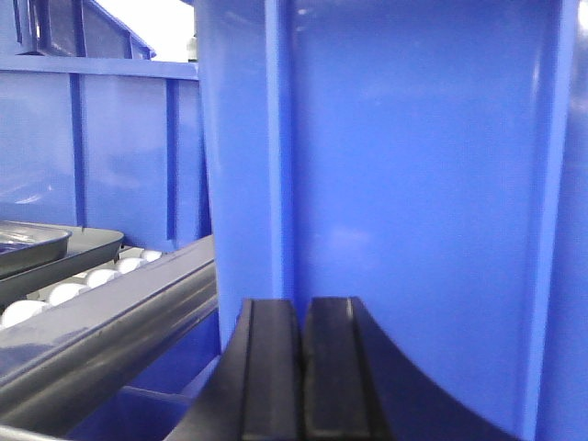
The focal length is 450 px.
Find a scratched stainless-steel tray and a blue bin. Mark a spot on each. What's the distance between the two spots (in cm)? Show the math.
Scratched stainless-steel tray: at (93, 247), depth: about 42.4 cm
Blue bin: at (103, 149), depth: about 44.2 cm
Difference across the image: about 9.4 cm
Depth difference = 44.2 - 42.4 = 1.8 cm
Total distance = sqrt(difference across the image^2 + depth difference^2) = sqrt(9.4^2 + 1.8^2) = 9.6 cm
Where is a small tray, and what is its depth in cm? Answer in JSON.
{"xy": [41, 250], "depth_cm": 37.0}
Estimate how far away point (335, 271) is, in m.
0.158
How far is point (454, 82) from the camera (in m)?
0.136
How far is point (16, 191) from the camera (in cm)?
47.7
